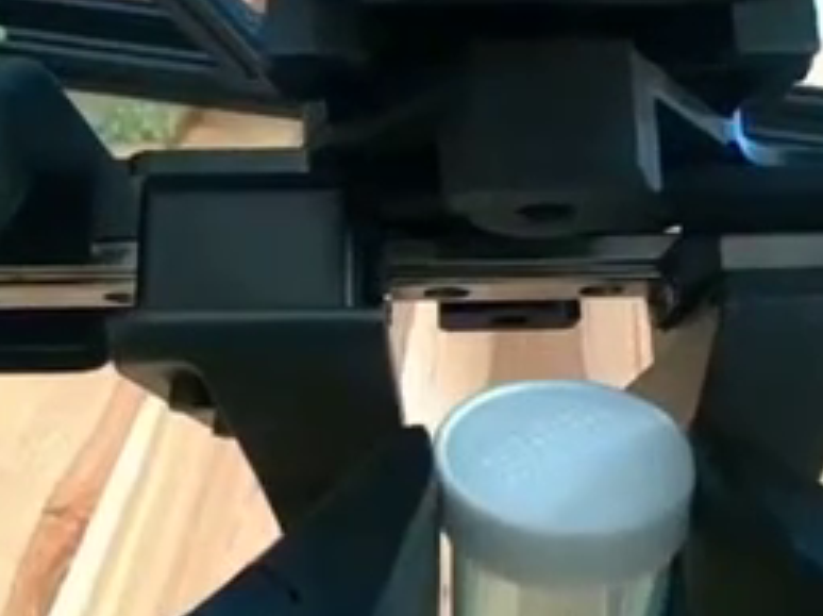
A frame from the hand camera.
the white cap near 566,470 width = 2.3 centimeters
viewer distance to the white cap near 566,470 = 9.6 centimeters
